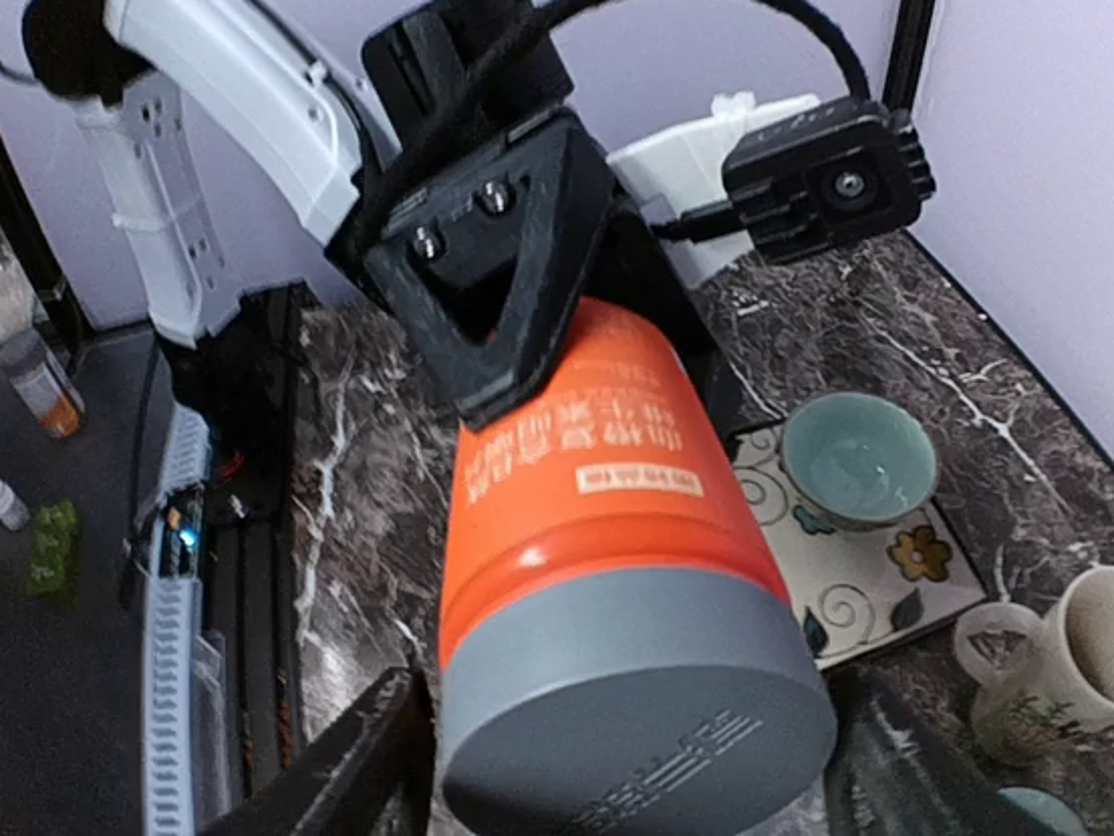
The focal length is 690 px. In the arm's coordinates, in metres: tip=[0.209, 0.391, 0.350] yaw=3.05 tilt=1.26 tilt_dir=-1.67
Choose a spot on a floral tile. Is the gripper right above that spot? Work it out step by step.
Floral tile: pixel (871, 589)
Going straight down, the gripper lands at: (628, 704)
Offset right in the image ≈ 0.187 m
Offset up in the image ≈ 0.186 m
Image right, in the arm's axes = (cos(yaw), sin(yaw)) = (cos(3.05), sin(3.05)) = (-0.996, 0.091)
Image up, in the arm's axes = (-sin(yaw), cos(yaw)) = (-0.091, -0.996)
Move = offset right × image right + offset up × image up = 0.187 × (-0.996, 0.091) + 0.186 × (-0.091, -0.996) = (-0.203, -0.168) m
Goal = tip + move = (0.209, 0.391) + (-0.203, -0.168) = (0.006, 0.223) m
Distance to move = √((-0.203)² + (-0.168)²) = 0.264 m
Lined up (within 0.02 m)? 0.264 ≥ 0.02, so no
